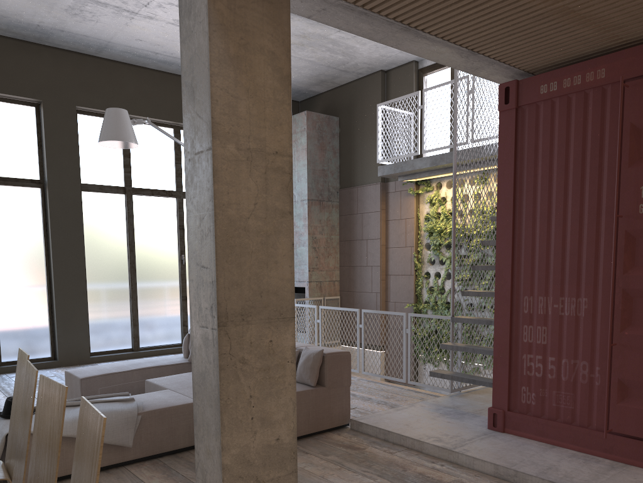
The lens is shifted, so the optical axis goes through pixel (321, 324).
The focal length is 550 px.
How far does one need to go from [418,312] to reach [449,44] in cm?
619

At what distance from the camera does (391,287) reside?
10261mm

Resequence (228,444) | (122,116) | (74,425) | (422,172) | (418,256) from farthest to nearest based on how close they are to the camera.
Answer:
1. (418,256)
2. (422,172)
3. (122,116)
4. (74,425)
5. (228,444)

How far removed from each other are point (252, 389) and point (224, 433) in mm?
289

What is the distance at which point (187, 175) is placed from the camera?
3.14 meters

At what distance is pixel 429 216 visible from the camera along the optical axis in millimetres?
9536

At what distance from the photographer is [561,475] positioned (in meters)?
4.03

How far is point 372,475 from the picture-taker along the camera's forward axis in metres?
4.34

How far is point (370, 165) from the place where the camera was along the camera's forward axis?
10305 mm

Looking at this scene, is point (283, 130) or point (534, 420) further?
point (534, 420)

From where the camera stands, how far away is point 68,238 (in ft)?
29.8

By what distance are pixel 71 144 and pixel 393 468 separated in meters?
7.70

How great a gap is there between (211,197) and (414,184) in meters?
7.28

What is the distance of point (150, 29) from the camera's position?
8.15 meters

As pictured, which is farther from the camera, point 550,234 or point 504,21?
point 550,234

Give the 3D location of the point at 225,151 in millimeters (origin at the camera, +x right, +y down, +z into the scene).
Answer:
(-515, -925, 2944)

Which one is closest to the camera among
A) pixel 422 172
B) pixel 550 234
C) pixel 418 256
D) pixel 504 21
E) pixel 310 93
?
pixel 504 21

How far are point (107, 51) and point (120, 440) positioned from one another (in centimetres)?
726

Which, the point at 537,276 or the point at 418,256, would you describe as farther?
the point at 418,256

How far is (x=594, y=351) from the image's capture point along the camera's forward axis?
4392 mm

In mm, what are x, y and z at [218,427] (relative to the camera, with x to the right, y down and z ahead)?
(-578, 578, 3081)

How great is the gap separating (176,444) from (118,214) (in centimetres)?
623

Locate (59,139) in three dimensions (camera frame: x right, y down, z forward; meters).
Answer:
(-4.23, -2.98, 8.89)
